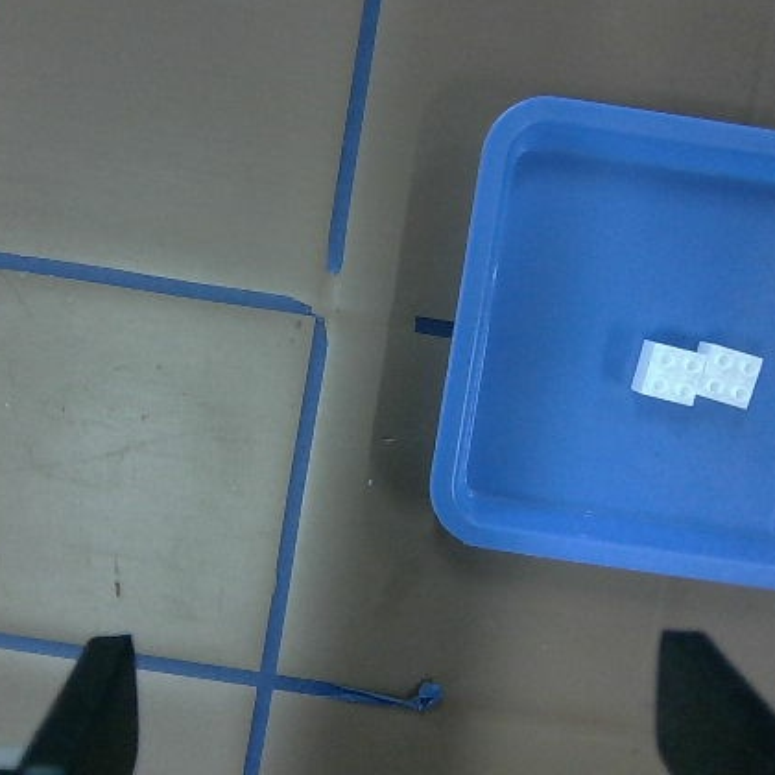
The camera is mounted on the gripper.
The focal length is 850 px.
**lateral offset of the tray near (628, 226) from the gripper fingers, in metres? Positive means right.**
0.166

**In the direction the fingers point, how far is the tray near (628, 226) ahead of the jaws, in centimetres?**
36.9

